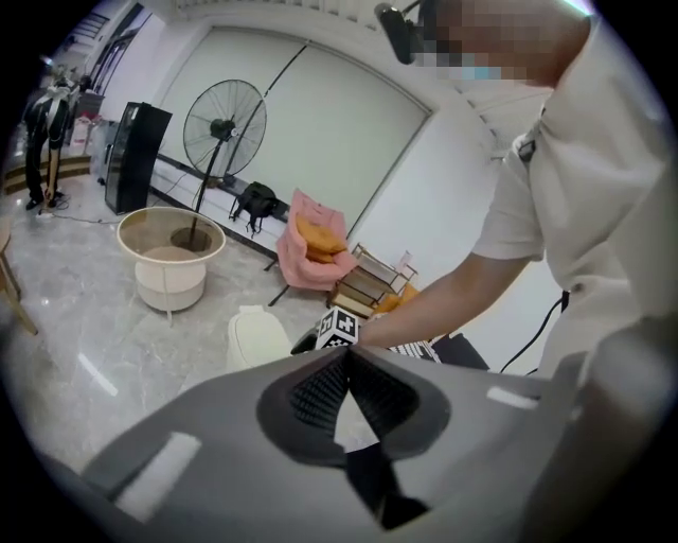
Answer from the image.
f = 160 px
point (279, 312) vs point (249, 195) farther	point (249, 195)
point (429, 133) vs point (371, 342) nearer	point (371, 342)
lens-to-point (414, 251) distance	6.1 ft
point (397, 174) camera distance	5.1 ft
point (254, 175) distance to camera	5.2 ft
